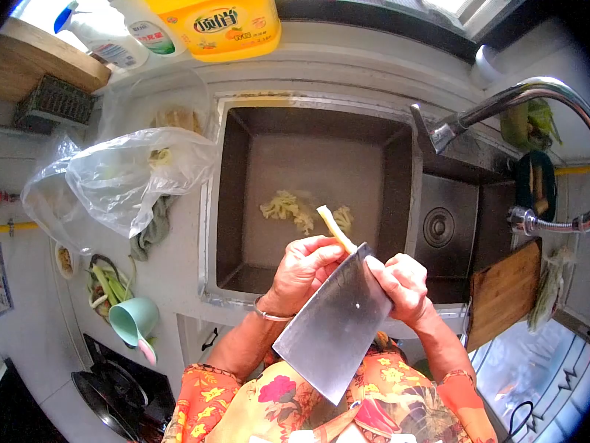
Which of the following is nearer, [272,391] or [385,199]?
[272,391]

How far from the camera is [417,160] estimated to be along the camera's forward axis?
380 millimetres

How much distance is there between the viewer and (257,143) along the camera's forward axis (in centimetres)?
55.4

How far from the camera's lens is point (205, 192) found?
41.5 cm

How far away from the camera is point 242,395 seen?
199mm

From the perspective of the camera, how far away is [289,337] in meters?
0.147

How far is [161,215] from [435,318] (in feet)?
1.718

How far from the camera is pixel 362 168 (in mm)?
544

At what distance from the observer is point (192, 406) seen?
0.174m

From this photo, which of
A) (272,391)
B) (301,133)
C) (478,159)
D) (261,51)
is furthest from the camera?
(301,133)

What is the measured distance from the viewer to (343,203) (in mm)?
564

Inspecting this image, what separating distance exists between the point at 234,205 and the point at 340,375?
48.4 centimetres

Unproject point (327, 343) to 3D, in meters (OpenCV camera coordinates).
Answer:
(0.026, 0.095, 0.158)

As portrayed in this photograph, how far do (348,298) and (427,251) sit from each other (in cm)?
47.9

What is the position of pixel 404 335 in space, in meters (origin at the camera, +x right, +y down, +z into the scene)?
(0.255, 0.257, 0.433)

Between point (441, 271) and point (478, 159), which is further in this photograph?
point (441, 271)

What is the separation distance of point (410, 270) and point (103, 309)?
2.260ft

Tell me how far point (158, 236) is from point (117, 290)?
22.6 centimetres

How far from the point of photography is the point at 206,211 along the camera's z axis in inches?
16.47

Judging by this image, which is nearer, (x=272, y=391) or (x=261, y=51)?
(x=272, y=391)

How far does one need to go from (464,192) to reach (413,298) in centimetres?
50.5

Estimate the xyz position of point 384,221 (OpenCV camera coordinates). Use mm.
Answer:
(231, -3, 558)

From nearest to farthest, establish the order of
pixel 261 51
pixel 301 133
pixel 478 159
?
pixel 261 51, pixel 478 159, pixel 301 133
